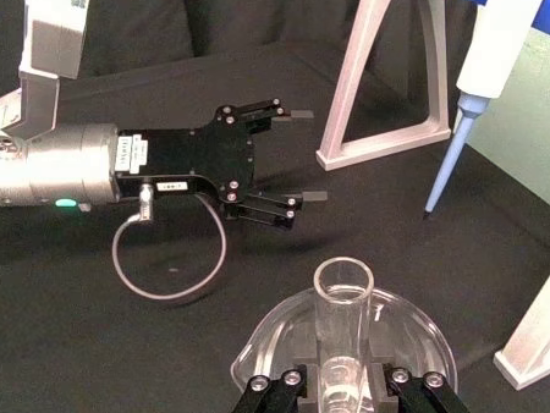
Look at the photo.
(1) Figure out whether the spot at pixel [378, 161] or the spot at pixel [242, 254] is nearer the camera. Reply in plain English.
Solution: The spot at pixel [242, 254] is nearer.
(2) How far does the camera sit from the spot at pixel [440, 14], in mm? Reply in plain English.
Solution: Maybe 454 mm.
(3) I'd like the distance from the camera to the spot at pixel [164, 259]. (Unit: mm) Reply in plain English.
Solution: The camera is 429 mm from the spot at pixel [164, 259].
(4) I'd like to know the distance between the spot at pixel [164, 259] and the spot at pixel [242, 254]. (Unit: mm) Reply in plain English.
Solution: Straight line: 68 mm.
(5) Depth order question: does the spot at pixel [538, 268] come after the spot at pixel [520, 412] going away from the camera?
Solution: Yes.
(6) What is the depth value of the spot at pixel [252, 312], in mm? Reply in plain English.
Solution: 384 mm or so.
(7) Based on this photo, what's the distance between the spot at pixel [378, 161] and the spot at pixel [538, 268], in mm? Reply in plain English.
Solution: Just about 198 mm.
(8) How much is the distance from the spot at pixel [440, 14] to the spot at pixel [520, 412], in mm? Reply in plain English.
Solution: That's roughly 355 mm.
